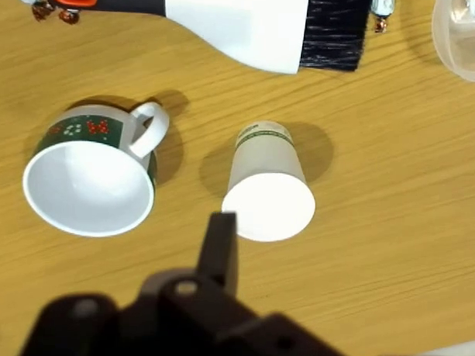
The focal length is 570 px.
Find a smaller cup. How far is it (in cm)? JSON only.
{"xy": [269, 198], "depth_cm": 53.8}
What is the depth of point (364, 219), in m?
0.722
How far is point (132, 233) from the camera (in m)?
0.708
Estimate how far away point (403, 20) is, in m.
0.553
